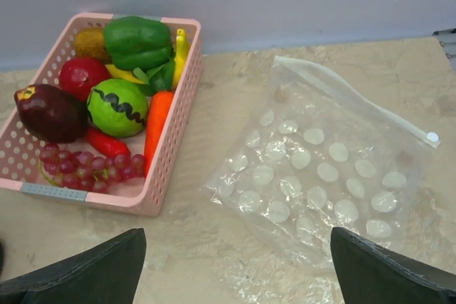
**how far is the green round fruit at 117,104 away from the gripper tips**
Roughly 0.322 m.

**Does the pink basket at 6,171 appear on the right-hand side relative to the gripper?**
Nope.

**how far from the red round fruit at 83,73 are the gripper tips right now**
0.394 m, roughly.

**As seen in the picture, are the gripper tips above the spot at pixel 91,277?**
Yep.

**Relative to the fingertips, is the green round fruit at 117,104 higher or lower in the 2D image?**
The green round fruit at 117,104 is higher in the 2D image.

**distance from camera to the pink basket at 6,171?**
0.394 m, roughly.

